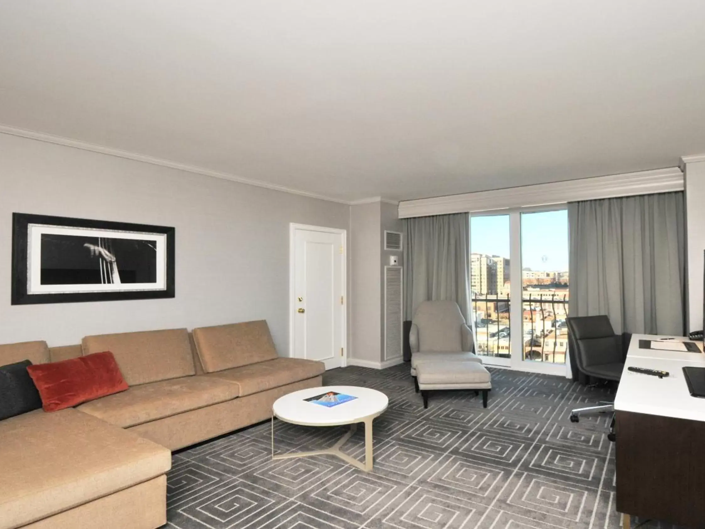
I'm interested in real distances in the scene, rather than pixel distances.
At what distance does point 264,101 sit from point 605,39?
1.98 m

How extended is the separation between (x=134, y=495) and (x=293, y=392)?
1449mm

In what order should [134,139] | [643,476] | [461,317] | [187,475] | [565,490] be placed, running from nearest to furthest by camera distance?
[643,476] < [565,490] < [187,475] < [134,139] < [461,317]

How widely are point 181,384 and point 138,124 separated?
2054 mm

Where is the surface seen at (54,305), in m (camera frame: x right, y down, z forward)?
(-2.33, 0.33, 3.57)

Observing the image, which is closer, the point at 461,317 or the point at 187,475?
the point at 187,475

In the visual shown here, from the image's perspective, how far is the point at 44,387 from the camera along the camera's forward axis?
3022 mm

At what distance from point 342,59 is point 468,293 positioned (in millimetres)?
4265

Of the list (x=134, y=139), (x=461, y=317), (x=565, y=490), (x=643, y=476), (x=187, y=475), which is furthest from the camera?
(x=461, y=317)

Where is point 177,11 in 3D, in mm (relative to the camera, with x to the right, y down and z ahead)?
(-731, -1069, 1851)

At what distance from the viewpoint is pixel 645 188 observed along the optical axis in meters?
4.24

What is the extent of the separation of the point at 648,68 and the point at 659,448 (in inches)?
77.1

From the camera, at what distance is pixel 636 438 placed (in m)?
1.77

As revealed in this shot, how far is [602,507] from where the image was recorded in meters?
2.22

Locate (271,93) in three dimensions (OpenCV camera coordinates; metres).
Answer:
(-0.48, -1.05, 2.62)

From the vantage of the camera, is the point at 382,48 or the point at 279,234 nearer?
the point at 382,48

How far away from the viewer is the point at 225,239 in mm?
4698

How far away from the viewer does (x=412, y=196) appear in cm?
593

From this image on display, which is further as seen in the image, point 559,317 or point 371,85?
point 559,317

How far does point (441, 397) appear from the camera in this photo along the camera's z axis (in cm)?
446

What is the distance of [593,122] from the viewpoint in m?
2.92

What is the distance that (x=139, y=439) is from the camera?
8.14ft

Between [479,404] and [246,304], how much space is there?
276 cm
